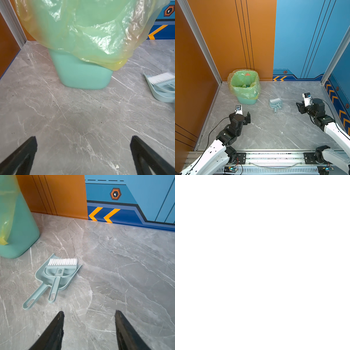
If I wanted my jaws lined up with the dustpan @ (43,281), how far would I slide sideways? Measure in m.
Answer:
0.143 to the left
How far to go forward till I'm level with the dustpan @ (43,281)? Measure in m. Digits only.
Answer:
0.193
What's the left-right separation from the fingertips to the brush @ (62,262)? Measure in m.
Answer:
0.094 to the left
